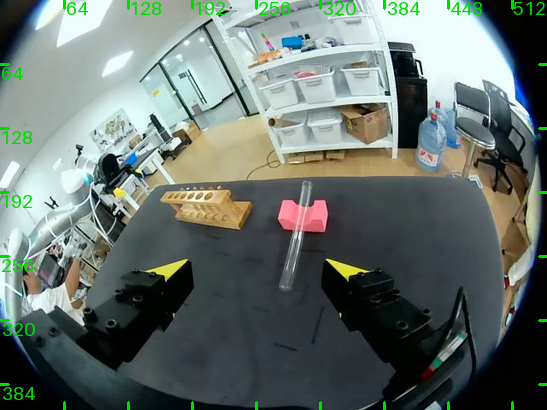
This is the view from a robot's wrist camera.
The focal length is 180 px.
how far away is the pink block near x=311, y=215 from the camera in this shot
Roughly 0.30 meters
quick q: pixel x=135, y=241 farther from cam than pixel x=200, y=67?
No
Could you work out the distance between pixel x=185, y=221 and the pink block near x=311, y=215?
Roughly 0.35 meters
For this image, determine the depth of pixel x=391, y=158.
Roughly 1.30 meters
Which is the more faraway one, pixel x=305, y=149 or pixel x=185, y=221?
Pixel x=305, y=149
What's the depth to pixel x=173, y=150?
Roughly 3.39 meters
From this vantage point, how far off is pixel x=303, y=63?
Roughly 1.35 meters
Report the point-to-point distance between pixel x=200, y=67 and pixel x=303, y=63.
Roughly 3.02 meters
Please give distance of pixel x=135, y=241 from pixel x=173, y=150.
Roughly 3.42 meters
